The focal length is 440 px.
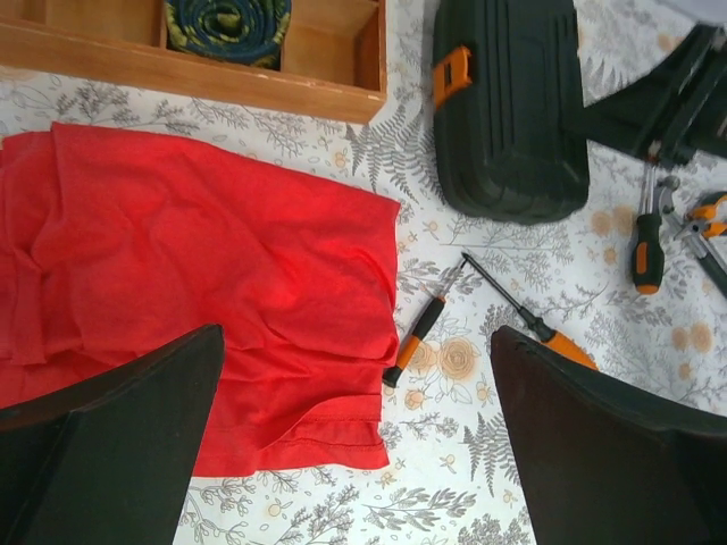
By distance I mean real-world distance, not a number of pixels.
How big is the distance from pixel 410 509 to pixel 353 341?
0.166 meters

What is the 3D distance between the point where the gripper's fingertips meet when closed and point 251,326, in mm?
192

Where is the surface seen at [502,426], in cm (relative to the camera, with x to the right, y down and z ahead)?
(13.1, 14.2, 42.2)

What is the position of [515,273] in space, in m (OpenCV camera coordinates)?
(0.153, -0.006, 0.452)

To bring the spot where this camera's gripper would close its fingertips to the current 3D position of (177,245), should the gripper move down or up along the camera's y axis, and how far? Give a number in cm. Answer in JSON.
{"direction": "up", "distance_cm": 4.1}

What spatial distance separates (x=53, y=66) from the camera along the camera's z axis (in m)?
0.314

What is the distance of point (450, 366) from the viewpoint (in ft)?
1.344

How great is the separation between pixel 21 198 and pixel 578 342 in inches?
19.66

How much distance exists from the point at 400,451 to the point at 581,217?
0.327m

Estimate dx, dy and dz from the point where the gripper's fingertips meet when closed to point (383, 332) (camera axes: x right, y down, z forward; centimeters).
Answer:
(1.7, 2.2, 18.4)

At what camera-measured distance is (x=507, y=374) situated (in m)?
0.134

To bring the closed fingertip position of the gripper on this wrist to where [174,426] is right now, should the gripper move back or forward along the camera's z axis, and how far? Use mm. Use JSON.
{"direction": "back", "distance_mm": 38}

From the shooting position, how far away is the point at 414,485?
38.1 cm

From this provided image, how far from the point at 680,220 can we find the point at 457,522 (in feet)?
1.484

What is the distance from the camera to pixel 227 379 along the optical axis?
1.050 feet

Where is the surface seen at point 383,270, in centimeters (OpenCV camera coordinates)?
(1.4, -0.6, 35.9)

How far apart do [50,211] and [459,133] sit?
31.8 centimetres

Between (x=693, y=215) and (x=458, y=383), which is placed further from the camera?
(x=693, y=215)

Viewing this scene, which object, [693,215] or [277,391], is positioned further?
[693,215]

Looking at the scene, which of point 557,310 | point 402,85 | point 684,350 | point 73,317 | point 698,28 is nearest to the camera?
point 73,317

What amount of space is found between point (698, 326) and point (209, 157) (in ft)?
1.954

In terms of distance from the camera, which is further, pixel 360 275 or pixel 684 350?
pixel 684 350

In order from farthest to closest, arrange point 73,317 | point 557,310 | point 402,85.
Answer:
point 557,310, point 402,85, point 73,317

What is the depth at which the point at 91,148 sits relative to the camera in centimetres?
29.2

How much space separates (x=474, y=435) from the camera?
409 mm

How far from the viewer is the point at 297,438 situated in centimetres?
34.0

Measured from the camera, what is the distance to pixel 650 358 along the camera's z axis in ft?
1.666
